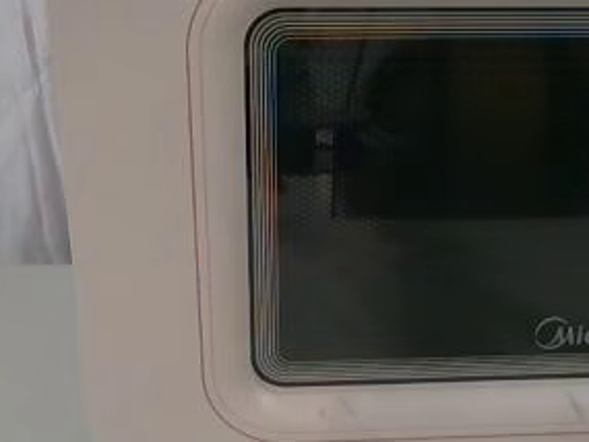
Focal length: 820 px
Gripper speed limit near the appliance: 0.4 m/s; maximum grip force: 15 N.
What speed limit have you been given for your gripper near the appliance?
0.4 m/s
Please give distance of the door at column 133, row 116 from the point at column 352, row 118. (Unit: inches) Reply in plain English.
The 3D distance between the door at column 133, row 116 and the point at column 352, row 118 comes to 2.5 inches.
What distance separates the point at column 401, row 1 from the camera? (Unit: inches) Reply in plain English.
The depth of the point at column 401, row 1 is 8.8 inches.
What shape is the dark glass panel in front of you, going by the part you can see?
Rectangle with rounded corners
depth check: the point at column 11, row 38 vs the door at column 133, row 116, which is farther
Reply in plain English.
In this photo, of the point at column 11, row 38 and the door at column 133, row 116, the more distant one is the point at column 11, row 38.
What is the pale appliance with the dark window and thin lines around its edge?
It looks like a microwave oven.
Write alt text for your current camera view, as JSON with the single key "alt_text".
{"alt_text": "Close-up of the front of a pale kitchen appliance with a dark glass window and a partly visible logo."}
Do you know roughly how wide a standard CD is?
A standard CD is about 12 centimetres across.
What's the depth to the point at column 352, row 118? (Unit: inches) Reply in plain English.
The range from the camera to the point at column 352, row 118 is 9.5 inches.
